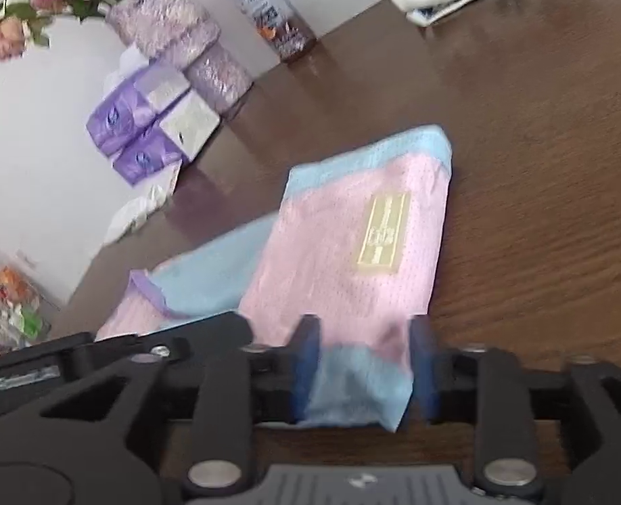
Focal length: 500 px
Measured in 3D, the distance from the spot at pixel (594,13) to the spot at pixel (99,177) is 114.5cm.
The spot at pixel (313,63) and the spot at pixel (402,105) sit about 29.7cm from each other.
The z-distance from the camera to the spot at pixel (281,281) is 21.7cm.
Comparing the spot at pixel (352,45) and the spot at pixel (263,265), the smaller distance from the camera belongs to the spot at pixel (263,265).
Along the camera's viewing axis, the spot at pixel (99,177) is 116.2cm out.
